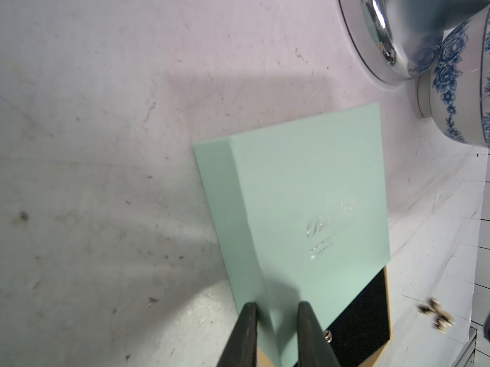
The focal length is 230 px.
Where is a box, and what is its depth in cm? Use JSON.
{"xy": [292, 178], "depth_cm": 8.7}
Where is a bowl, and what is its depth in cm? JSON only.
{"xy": [462, 87], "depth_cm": 18.5}
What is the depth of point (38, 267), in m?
0.070
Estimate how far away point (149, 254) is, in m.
0.089
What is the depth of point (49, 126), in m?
0.070
